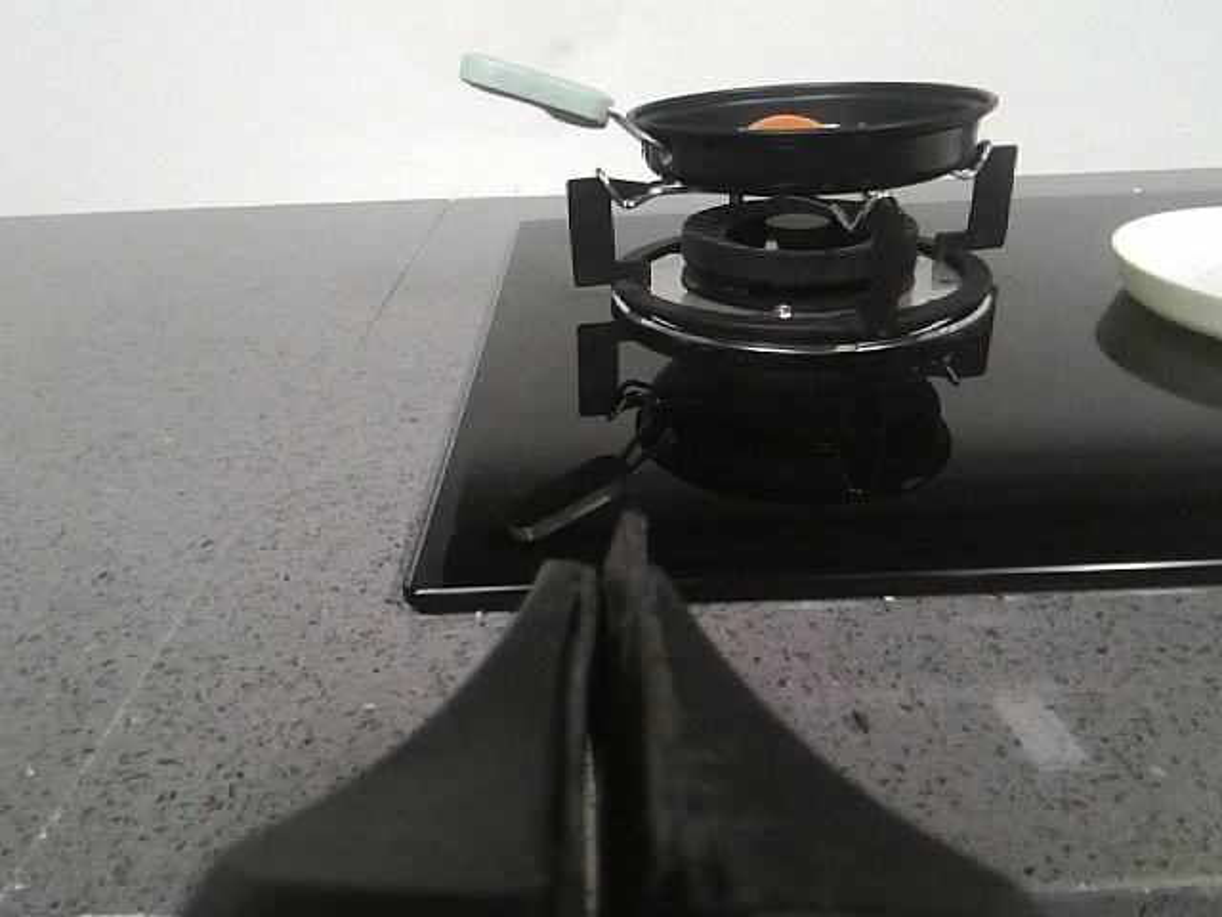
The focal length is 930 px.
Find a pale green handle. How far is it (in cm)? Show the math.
Position in the image: (537, 90)
Endpoints: (460, 67), (610, 114)
Span in pixels = sqrt((610 - 460)^2 + (114 - 67)^2) = 157 px
Actual span ≈ 6.3 cm
Distance = focal length * actual span / span in pixels = 930 * 6.3 / 157 = 37.3 cm
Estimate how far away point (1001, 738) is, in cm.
20.0
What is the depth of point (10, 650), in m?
0.240
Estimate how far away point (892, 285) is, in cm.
39.2
